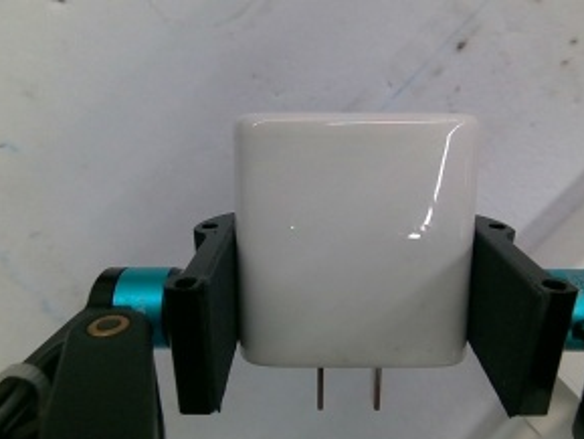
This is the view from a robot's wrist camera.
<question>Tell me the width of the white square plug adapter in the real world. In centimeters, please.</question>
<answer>5 cm</answer>
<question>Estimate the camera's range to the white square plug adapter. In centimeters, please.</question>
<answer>9 cm</answer>
